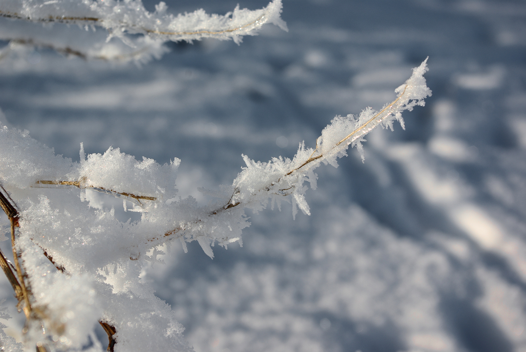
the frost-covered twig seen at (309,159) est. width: 1.0 cm
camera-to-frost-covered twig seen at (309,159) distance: 7.8 cm
